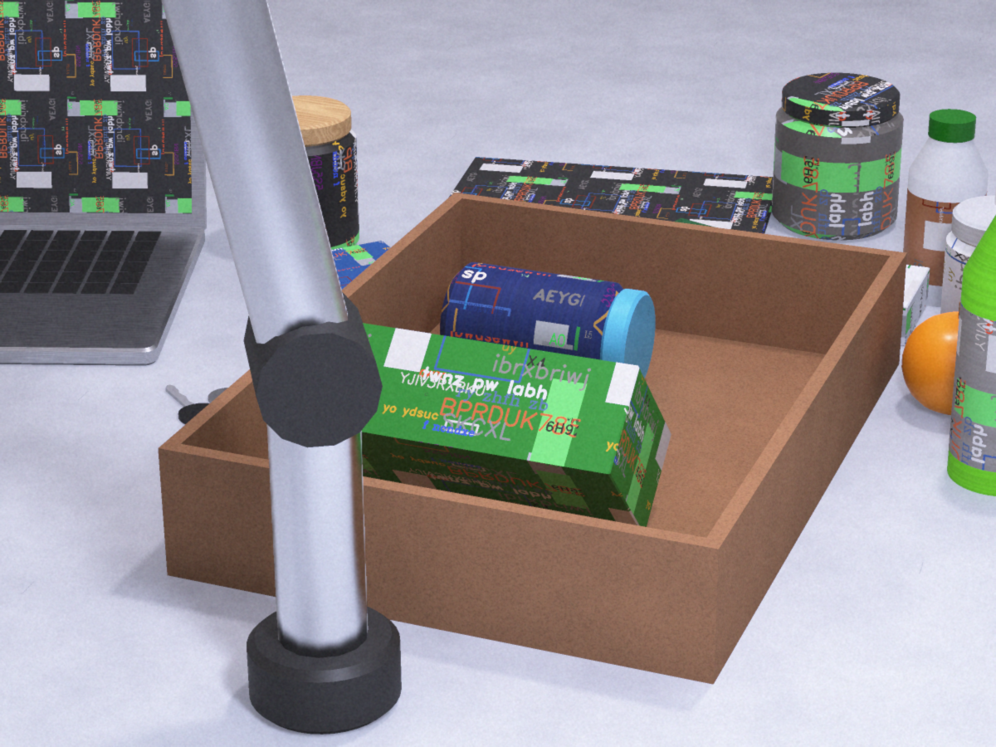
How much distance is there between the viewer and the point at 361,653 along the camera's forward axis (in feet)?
3.702

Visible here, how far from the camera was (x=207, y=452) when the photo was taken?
1.231 meters

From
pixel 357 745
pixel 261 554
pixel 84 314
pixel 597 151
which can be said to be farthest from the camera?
pixel 597 151

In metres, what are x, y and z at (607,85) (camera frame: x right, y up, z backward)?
(0.092, 0.242, -2.018)

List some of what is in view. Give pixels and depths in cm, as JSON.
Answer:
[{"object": "bottle", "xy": [940, 191], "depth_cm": 155.3}]

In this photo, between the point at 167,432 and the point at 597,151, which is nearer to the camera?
the point at 167,432

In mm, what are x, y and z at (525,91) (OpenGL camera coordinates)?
(23, 235, -2003)

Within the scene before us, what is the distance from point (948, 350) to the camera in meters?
1.404

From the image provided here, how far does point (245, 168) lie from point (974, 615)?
0.457m

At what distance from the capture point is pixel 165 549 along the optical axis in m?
1.261

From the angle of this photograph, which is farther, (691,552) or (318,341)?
(691,552)

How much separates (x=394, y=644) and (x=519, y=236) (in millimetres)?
476

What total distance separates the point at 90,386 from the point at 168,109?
279mm

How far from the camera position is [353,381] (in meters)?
1.059

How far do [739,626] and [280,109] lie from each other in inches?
14.51

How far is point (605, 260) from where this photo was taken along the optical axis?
60.72 inches

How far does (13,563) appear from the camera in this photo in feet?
4.198

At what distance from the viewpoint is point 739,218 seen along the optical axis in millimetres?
1706
